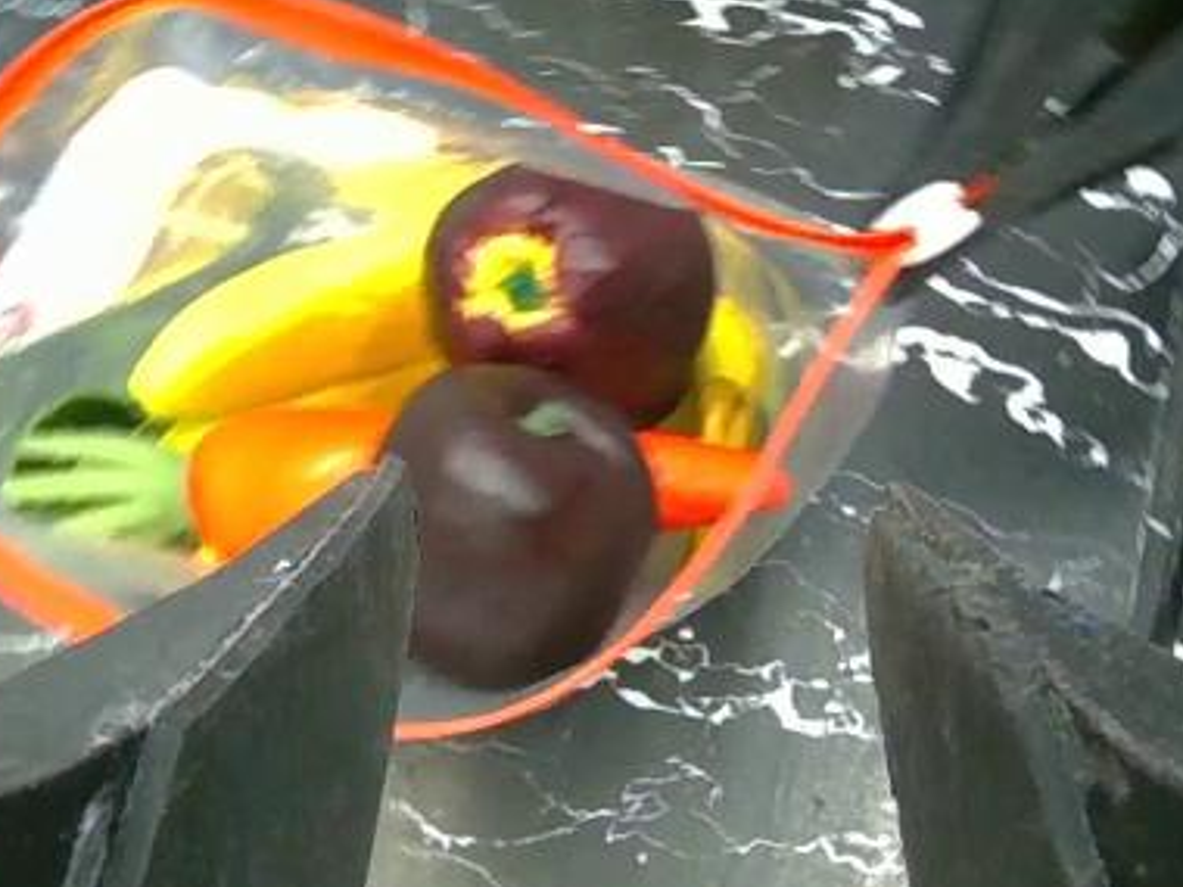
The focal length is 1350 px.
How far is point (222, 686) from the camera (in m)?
0.090
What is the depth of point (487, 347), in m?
0.286
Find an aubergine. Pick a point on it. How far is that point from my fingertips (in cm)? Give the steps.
Where the fingertips would meet: at (633, 519), depth ≈ 14.9 cm
Aubergine: at (533, 490), depth ≈ 24.7 cm
Ahead = object depth − fingertip depth = 24.7 − 14.9 = 9.8 cm
Right of the fingertips ≈ -2.0 cm
Down from the fingertips ≈ 0.7 cm
Straight-line distance = √(ahead² + right² + down²) = √(9.8² + (-2.0)² + 0.7²) = 10.0 cm
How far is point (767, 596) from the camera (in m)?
0.456
